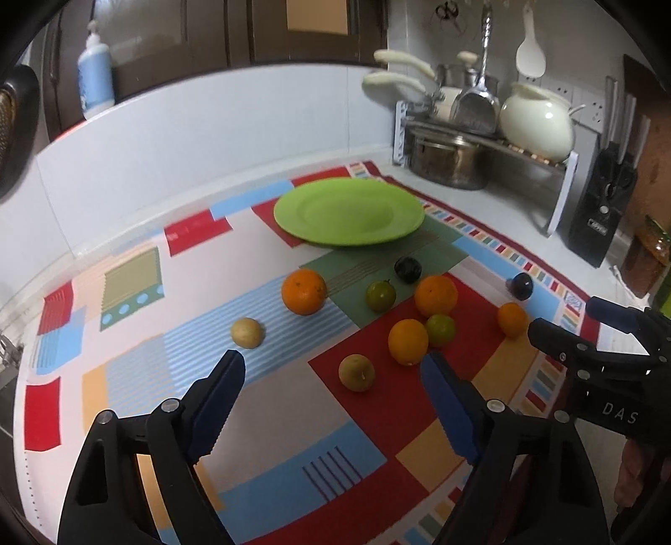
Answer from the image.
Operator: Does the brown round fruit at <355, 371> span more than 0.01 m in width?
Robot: yes
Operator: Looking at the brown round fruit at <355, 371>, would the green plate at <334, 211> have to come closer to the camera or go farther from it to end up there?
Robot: closer
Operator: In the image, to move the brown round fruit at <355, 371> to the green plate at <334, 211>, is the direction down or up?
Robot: up
